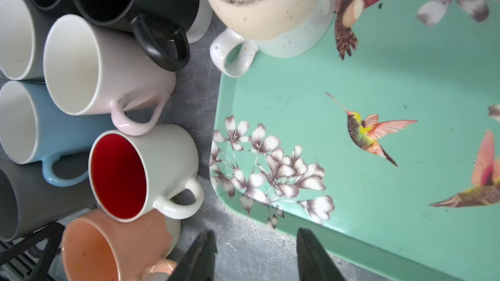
Quick one: tapping the blue mug at x=41, y=134 to move it farther from the handle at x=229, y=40. left or right side, as seen in the image?
right
Spin the picture half a turn in its own plane. Which side of the blue mug at x=41, y=134 is the handle on then, left or right?
left
Which of the handle or the grey mug at x=23, y=202 has the larger y coordinate if y increases downward in the image?
the grey mug
If a grasp were aimed at the exact centre of this view, on which side of the gripper would the grey mug at x=23, y=202 be, left or right?
left
